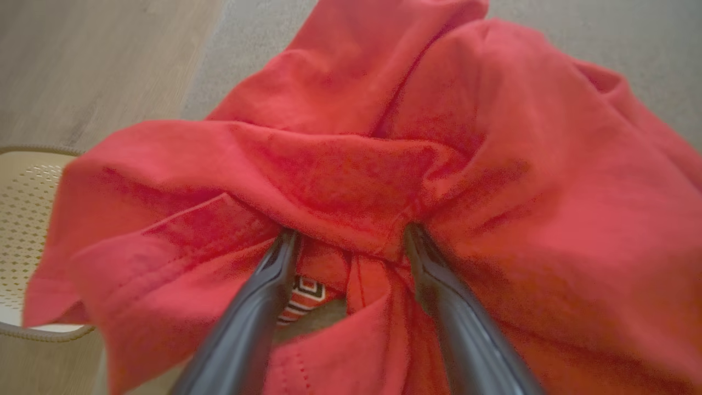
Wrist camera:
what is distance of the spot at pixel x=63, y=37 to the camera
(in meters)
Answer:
Approximately 0.583 m.
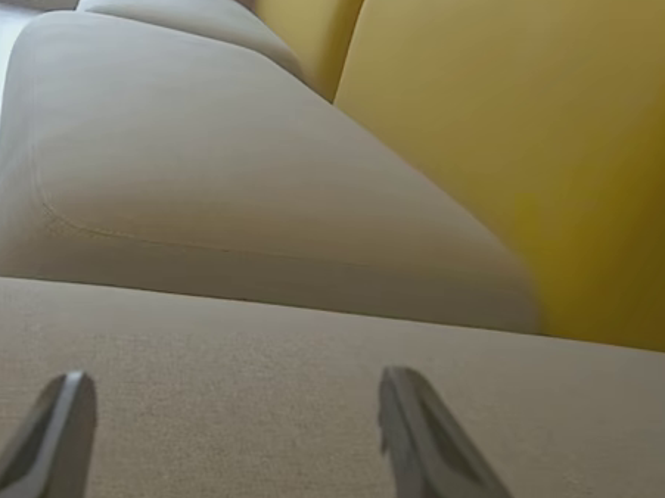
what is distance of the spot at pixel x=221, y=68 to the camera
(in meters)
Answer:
Approximately 1.277 m.
